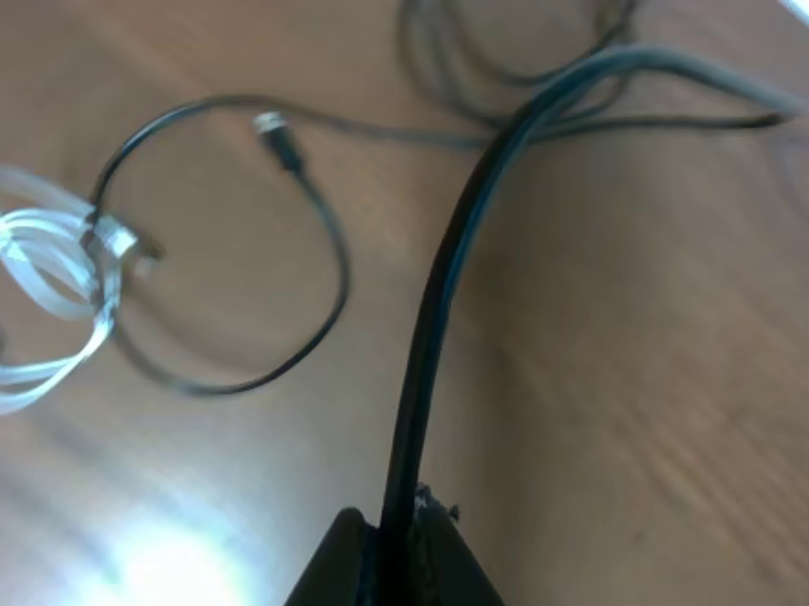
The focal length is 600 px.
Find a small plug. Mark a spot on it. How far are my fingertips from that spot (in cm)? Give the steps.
Where the fingertips would meet: pixel (383, 540), depth ≈ 9.5 cm
Small plug: pixel (269, 125), depth ≈ 36.9 cm
Ahead = object depth − fingertip depth = 36.9 − 9.5 = 27.4 cm
Right of the fingertips ≈ -7.4 cm
Down from the fingertips ≈ -16.2 cm
Straight-line distance = √(ahead² + right² + down²) = √(27.4² + (-7.4)² + (-16.2)²) = 32.7 cm
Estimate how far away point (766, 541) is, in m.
0.379
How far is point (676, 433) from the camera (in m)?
0.379
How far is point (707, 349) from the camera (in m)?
0.389
